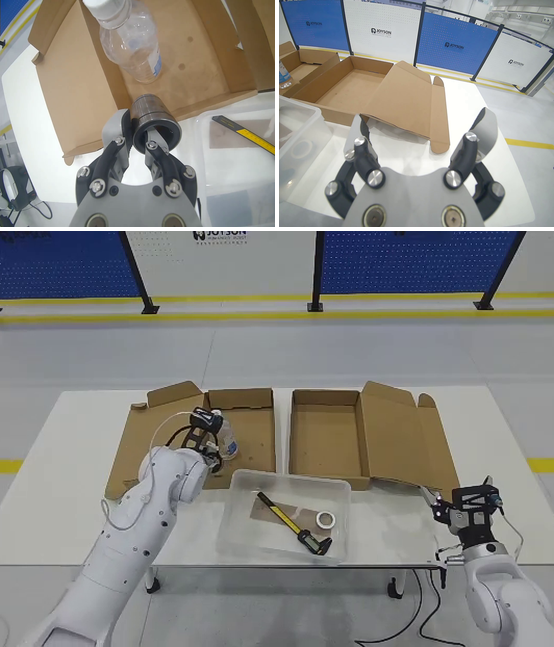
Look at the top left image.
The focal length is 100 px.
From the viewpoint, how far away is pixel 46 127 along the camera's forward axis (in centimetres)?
34.7

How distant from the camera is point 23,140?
39.6 centimetres

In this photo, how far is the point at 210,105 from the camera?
157mm

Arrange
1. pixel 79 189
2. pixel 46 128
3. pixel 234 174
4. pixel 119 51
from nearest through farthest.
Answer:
1. pixel 79 189
2. pixel 119 51
3. pixel 234 174
4. pixel 46 128

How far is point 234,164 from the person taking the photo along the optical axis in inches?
8.20

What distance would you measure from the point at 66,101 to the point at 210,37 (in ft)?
1.197

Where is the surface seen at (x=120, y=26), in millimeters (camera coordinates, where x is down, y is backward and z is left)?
(-78, -84, 13)

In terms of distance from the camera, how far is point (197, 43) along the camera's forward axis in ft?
0.658

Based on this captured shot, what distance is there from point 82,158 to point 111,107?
0.223 m

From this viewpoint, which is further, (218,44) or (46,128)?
(46,128)

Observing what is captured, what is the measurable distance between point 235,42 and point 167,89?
13.0 cm

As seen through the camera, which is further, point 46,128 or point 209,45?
point 46,128

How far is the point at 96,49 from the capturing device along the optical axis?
0.648 feet

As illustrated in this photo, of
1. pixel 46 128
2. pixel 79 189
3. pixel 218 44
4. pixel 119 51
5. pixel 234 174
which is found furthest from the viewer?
pixel 46 128

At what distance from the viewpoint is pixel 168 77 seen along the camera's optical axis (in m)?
0.224

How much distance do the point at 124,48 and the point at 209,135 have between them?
23.1cm

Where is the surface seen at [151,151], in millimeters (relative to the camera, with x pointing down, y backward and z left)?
(28, -88, -14)

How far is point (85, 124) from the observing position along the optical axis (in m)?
0.245

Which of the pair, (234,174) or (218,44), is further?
(234,174)

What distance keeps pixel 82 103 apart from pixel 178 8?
0.299 meters

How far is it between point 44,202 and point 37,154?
6.924ft

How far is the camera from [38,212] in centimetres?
167.2

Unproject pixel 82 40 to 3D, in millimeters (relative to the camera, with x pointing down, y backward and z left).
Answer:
(-161, -205, 110)
